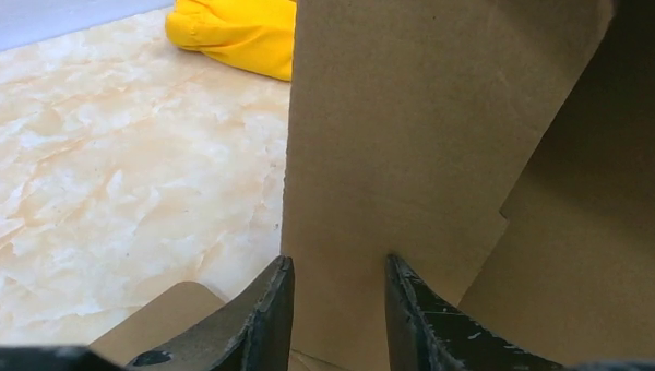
The distance from the camera to the spot at (x=209, y=367) is 63 mm.
The distance from the camera to the spot at (x=170, y=358) is 71 mm.
The distance from the camera to the spot at (x=332, y=259) is 155 mm.
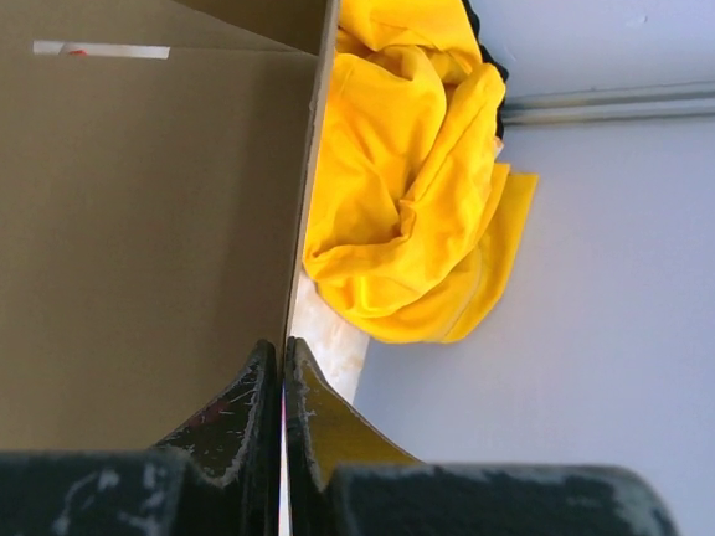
The distance from the camera to the spot at (x=382, y=186) is 480 mm.
The distance from the camera to the spot at (x=225, y=44) is 204 mm.
The distance from the camera to the spot at (x=13, y=179) is 205 mm.
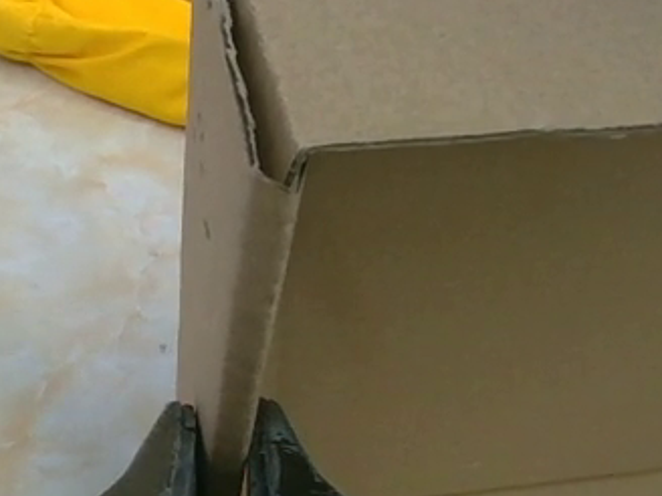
The distance from the camera to the spot at (x=479, y=255) is 170 mm.
The distance from the camera to the spot at (x=521, y=490) is 246 mm.
The distance from the camera to the spot at (x=352, y=39) is 113 mm.
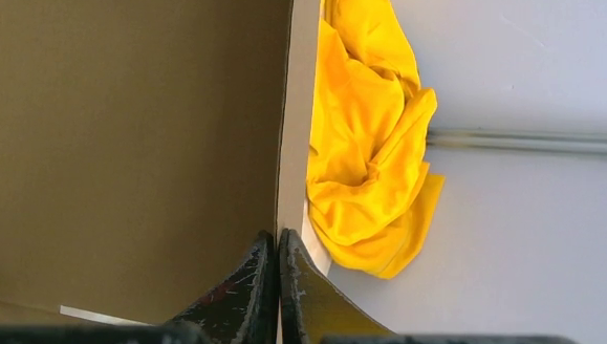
The distance from the camera to the spot at (x=331, y=30) is 551 mm.
The distance from the camera to the spot at (x=84, y=39) is 227 mm.
The distance from the camera to the spot at (x=100, y=152) is 228 mm.
